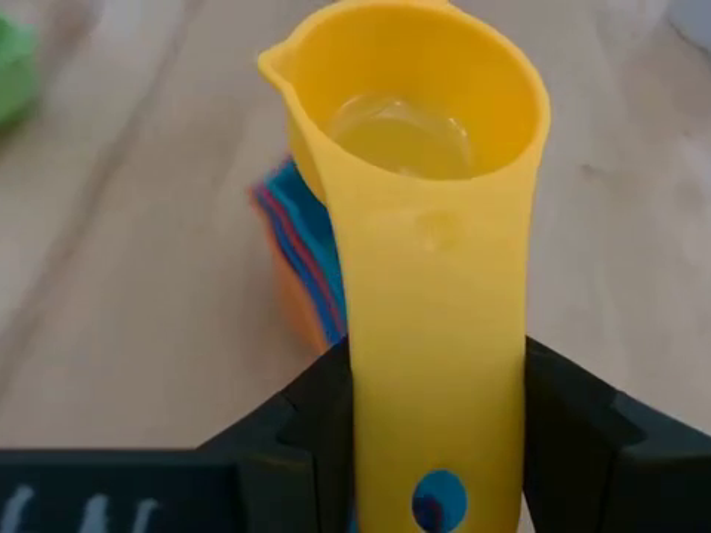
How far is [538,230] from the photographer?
0.764ft

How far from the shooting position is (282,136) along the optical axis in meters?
0.243

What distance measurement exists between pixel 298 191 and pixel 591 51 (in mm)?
300

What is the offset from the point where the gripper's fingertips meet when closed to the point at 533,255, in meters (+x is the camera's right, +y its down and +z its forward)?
(0.069, -0.024, 0.115)

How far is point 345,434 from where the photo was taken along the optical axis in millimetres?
78

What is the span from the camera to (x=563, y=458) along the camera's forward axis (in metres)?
0.069

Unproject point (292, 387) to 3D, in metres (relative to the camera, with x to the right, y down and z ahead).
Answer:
(-0.010, 0.019, 0.078)

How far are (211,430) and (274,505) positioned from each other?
12.7 centimetres

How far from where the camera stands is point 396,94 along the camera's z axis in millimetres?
140

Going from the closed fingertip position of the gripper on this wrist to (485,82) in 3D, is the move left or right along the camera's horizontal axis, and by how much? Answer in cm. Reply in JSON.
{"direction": "right", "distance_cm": 1.9}

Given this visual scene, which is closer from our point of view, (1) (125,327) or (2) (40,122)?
(1) (125,327)

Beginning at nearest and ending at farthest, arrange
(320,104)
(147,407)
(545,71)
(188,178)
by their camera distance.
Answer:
(320,104) < (147,407) < (188,178) < (545,71)

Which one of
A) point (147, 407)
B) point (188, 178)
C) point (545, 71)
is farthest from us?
point (545, 71)

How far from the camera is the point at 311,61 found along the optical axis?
122mm

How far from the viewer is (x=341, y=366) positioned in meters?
0.086

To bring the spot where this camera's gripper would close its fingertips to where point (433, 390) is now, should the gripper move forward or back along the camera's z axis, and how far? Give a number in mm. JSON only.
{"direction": "back", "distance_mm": 26}

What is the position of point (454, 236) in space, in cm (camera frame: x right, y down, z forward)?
(1.9, -0.6, 9.1)

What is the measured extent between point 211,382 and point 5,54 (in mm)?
159

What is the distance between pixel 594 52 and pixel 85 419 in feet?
1.226

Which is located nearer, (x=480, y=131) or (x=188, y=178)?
(x=480, y=131)

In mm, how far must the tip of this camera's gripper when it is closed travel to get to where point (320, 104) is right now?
70

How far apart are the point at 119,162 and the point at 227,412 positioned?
12.7cm

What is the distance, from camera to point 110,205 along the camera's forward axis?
0.676ft

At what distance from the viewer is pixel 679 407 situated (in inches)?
7.47

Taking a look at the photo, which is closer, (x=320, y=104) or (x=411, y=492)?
(x=411, y=492)

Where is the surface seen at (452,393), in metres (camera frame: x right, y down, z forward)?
(0.017, 0.022, 0.083)

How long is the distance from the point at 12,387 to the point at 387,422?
0.143m
